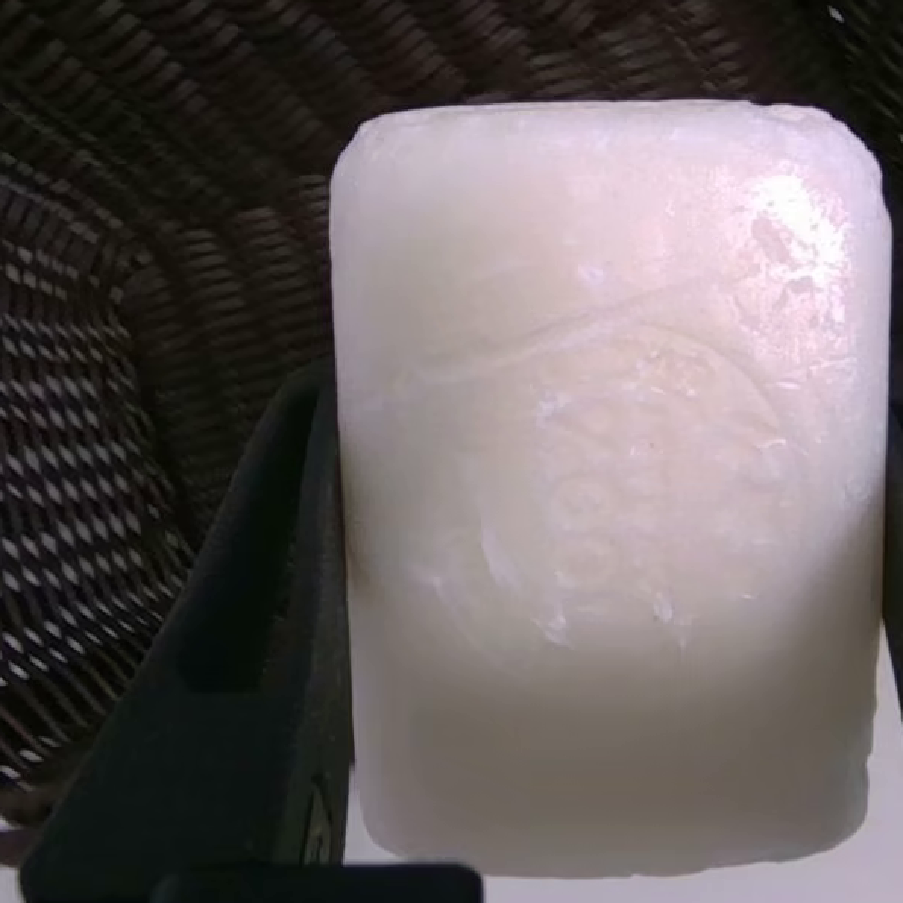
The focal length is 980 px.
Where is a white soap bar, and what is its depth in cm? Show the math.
Pixel: (613, 261)
Endpoints: (608, 103), (620, 874)
Size in pixels = √((620 - 608)² + (874 - 103)²) = 771 px
Physical size ≈ 8.8 cm
Depth = focal length · physical size / size in pixels = 980 · 8.8 / 771 = 11.2 cm
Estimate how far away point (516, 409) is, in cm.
10.8
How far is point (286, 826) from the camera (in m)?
0.073
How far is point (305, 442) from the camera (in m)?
0.115
